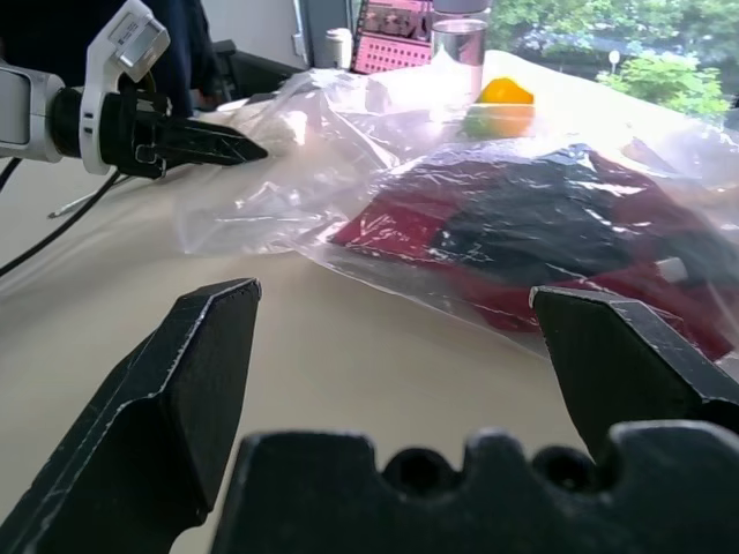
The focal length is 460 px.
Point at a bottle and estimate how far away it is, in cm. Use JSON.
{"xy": [460, 20], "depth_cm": 41.3}
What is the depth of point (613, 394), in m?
0.072
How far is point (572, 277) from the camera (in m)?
0.222
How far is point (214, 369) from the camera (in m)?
0.071
